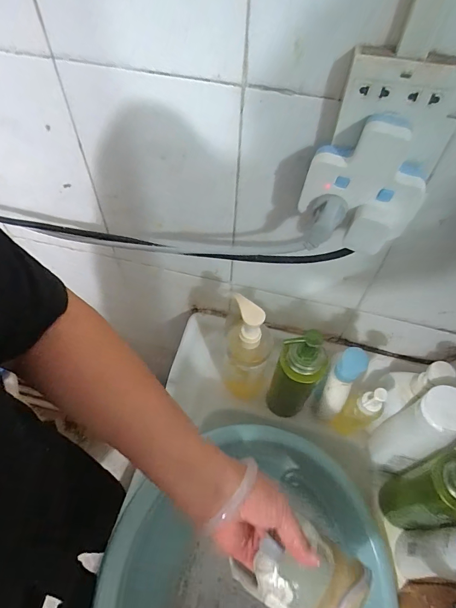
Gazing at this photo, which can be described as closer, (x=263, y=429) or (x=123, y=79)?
(x=123, y=79)

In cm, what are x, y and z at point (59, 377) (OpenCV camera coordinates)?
(-14.6, 6.4, 31.2)

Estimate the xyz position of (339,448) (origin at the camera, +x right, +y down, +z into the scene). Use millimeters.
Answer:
(177, 229, 570)

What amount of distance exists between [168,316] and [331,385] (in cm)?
33.2

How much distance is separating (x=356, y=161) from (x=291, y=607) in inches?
15.68

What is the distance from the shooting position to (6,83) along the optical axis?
407mm

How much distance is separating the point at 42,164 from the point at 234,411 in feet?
1.536

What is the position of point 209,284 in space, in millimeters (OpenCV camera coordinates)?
(-31, -33, 605)

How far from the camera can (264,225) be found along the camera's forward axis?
0.469m

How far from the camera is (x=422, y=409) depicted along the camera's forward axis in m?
0.396

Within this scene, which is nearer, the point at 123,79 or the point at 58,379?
the point at 58,379

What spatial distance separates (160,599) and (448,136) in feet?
1.954

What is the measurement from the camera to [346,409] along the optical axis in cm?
50.9

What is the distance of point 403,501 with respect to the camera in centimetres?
45.1

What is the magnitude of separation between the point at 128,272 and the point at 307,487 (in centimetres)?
44.6

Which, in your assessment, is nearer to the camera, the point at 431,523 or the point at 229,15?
the point at 229,15

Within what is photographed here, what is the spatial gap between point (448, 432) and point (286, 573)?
21.4 centimetres

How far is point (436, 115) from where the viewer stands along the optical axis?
1.016 ft

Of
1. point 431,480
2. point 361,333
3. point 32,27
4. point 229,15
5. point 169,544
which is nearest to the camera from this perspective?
point 229,15

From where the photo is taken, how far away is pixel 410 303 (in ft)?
1.675

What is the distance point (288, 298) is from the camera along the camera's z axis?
0.579 metres

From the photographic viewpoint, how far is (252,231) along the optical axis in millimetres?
483

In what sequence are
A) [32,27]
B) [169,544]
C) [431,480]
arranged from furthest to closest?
[169,544]
[431,480]
[32,27]
